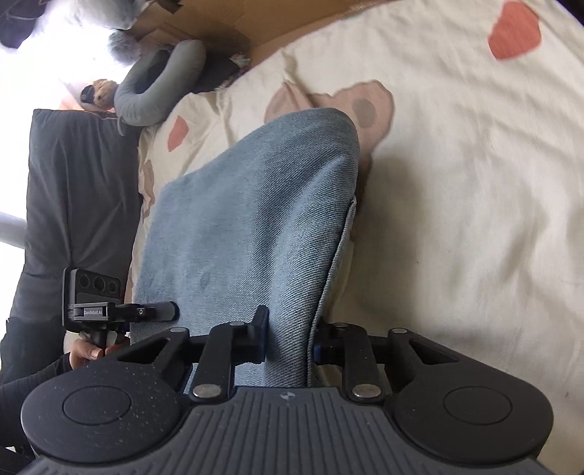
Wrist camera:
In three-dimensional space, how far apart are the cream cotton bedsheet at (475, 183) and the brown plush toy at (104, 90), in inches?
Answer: 35.9 inches
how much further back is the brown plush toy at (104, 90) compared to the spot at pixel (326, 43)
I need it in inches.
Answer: 11.6 inches
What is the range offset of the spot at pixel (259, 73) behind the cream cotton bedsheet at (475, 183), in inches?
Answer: 9.6 inches
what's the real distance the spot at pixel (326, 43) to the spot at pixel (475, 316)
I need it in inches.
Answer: 13.4 inches
